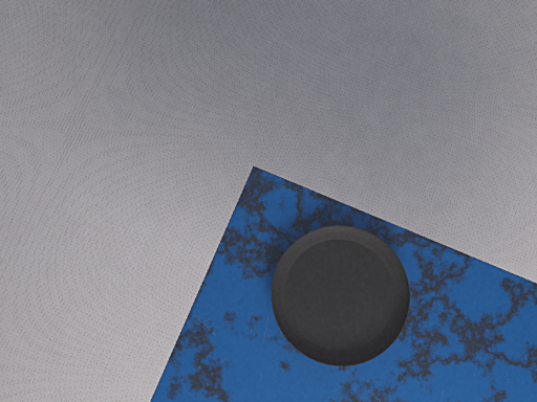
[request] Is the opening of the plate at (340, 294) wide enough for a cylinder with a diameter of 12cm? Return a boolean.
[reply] true
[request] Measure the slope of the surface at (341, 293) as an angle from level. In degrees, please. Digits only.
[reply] 0
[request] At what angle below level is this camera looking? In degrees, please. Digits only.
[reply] 81
